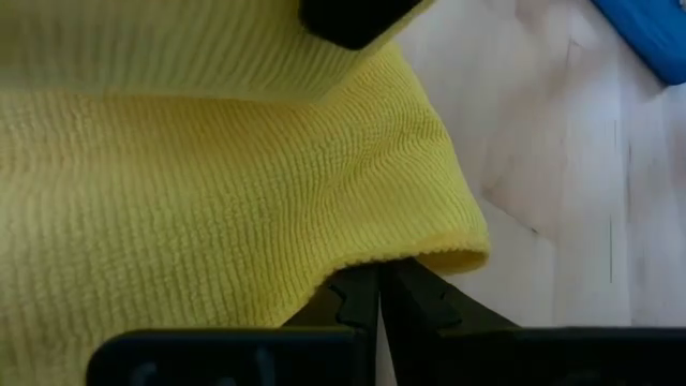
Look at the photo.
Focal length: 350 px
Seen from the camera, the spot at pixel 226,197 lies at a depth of 0.091 meters.
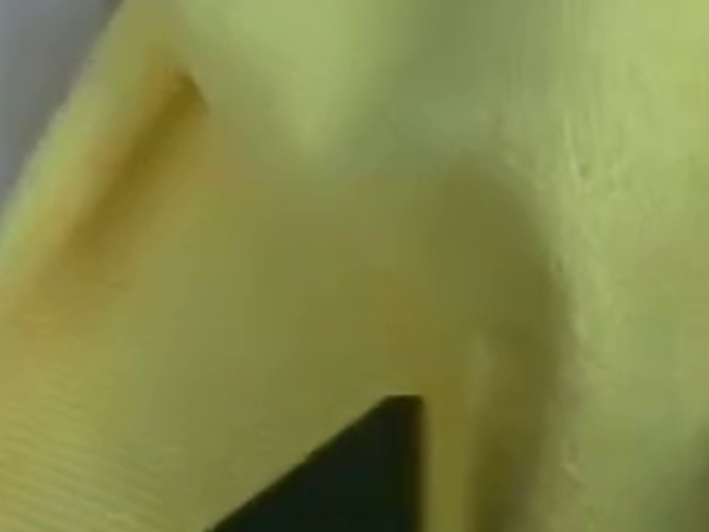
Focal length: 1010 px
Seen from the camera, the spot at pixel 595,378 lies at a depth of 0.102 meters.
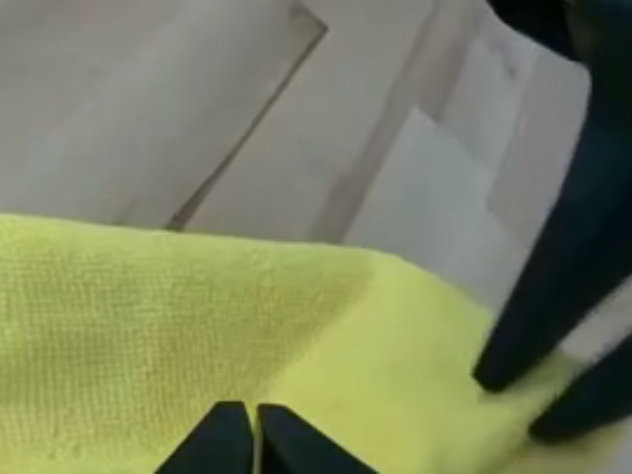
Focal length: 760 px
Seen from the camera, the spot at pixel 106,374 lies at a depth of 0.151 meters.
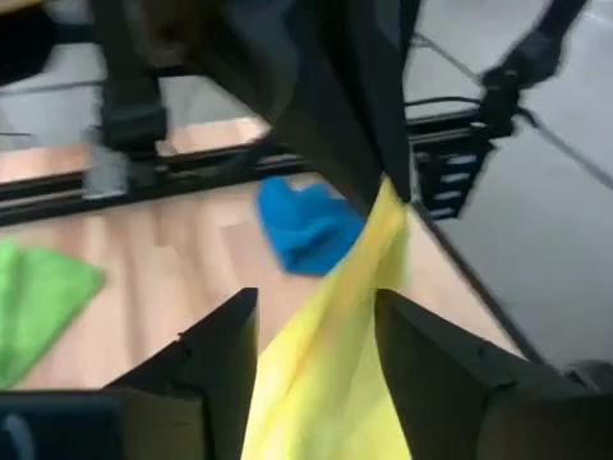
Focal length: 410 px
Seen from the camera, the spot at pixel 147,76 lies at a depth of 0.473 meters.
